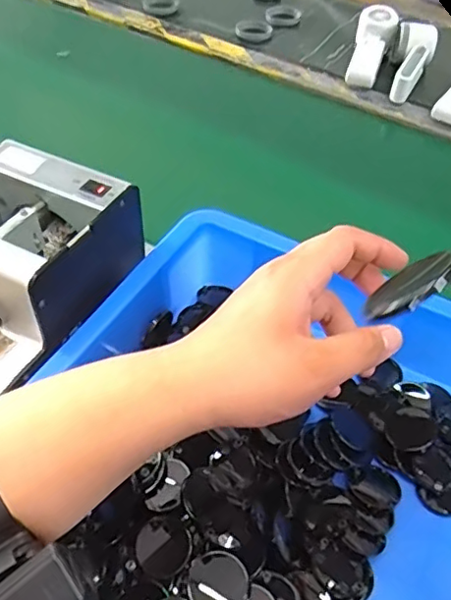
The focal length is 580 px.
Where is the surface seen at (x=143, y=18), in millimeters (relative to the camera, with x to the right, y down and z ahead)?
(-138, -477, 989)

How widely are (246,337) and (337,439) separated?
0.184 meters

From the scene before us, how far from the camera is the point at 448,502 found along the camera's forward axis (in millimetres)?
417

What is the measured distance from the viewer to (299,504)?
1.354 ft

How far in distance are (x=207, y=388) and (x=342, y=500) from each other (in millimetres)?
192

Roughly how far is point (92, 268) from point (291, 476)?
0.219 meters

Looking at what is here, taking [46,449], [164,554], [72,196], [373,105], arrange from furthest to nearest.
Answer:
[373,105] → [72,196] → [164,554] → [46,449]

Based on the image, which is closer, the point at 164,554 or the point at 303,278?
the point at 303,278

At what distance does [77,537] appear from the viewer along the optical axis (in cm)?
37.8

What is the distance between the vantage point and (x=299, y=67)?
88.5 cm

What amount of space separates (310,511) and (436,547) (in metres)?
0.089

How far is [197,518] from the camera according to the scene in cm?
38.4

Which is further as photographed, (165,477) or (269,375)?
(165,477)

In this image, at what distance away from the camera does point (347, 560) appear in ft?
1.269

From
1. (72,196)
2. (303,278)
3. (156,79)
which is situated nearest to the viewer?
(303,278)

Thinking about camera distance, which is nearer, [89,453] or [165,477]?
[89,453]

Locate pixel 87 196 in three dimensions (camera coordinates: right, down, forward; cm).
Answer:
(-10.3, -7.7, 43.6)

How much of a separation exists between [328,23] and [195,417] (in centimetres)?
92.0

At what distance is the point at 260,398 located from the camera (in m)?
0.288

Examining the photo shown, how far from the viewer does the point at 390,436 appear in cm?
44.9

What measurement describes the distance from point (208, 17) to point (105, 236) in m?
0.796

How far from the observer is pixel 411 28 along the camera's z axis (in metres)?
0.866

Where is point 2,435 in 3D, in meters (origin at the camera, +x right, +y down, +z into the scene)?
(-0.106, 0.065, 0.277)
